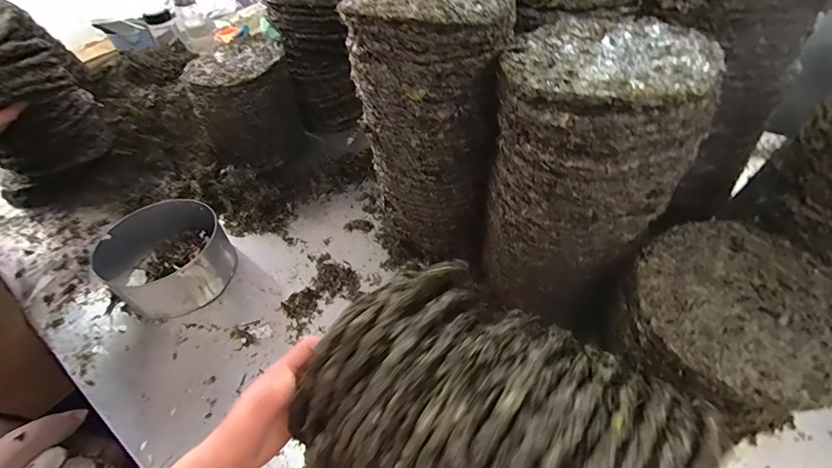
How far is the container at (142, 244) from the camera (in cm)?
67.7
